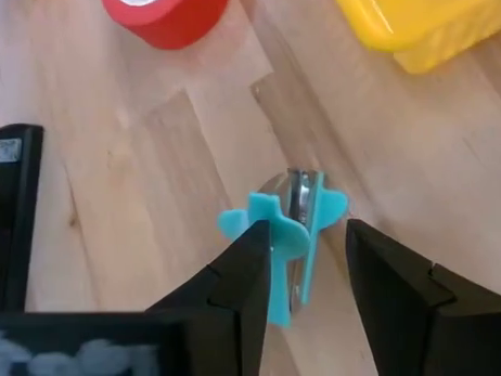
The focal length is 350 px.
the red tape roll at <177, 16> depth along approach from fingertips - 7.5cm.
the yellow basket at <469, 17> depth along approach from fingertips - 4.0cm.
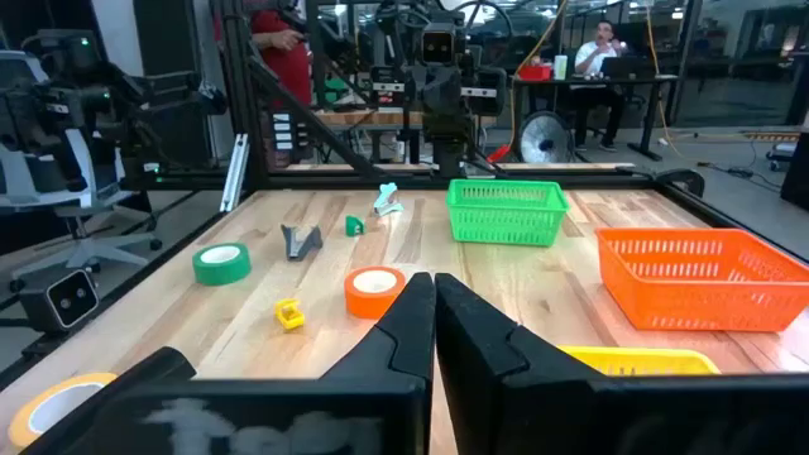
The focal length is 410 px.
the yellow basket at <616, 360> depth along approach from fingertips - 11.4cm.
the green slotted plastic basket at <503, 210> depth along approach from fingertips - 38.8cm.
